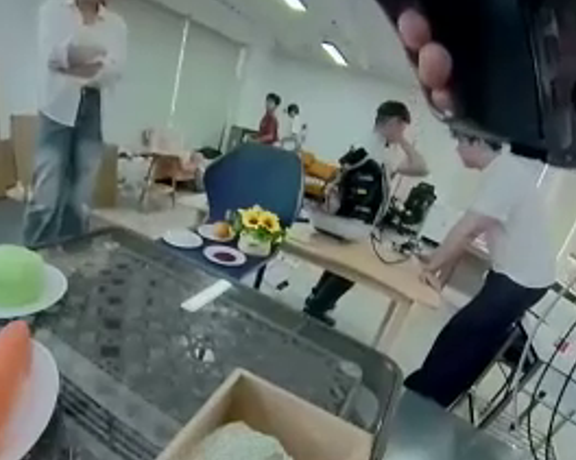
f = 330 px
distance from camera to the spot at pixel column 147, row 410 in m? Answer in a sentence.

Seen from the camera, the spot at pixel column 147, row 410 lies at a depth of 0.26 m.

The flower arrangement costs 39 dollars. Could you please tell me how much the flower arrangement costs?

39 dollars

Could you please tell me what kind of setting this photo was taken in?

An indoor room or workspace

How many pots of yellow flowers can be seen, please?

There is one pot of yellow flowers.

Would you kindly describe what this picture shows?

A tilted view of a bright room where several people stand around tables and equipment, with plates, a wooden box and a dark glossy tabletop in the foreground.

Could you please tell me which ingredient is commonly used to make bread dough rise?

Yeast

